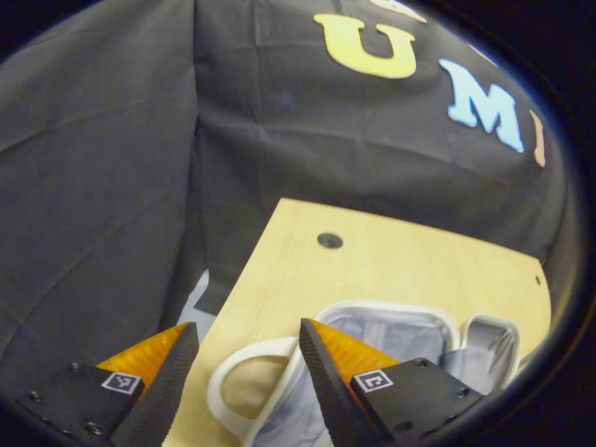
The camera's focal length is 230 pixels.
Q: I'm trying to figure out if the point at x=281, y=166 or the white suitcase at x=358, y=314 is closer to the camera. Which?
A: white suitcase at x=358, y=314
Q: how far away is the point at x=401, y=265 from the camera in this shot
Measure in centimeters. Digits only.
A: 49.4
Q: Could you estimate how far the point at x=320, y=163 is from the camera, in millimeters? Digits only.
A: 788
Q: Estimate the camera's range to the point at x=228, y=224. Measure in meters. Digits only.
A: 1.007
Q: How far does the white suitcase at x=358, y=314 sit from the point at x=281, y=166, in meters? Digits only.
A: 0.669
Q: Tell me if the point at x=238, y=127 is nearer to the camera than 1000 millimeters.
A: yes
